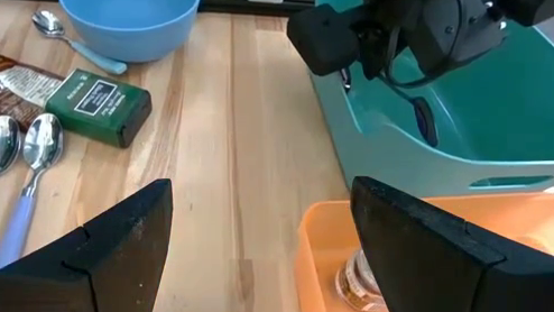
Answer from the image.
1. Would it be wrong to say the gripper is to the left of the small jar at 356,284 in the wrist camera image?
No.
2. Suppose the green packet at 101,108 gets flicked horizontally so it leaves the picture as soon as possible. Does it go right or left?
Left.
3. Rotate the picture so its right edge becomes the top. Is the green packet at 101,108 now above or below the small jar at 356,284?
Below.
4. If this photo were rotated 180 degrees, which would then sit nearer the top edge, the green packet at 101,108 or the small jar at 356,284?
The small jar.
